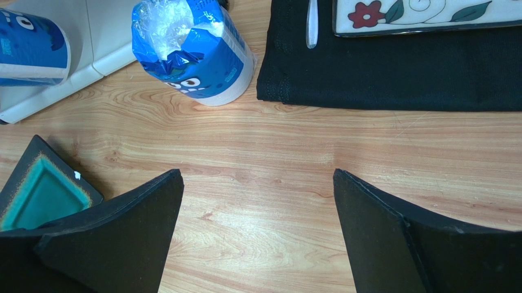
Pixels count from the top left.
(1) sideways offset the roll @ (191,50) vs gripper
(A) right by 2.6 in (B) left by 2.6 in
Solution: B
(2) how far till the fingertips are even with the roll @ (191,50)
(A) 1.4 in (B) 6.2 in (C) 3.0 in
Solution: B
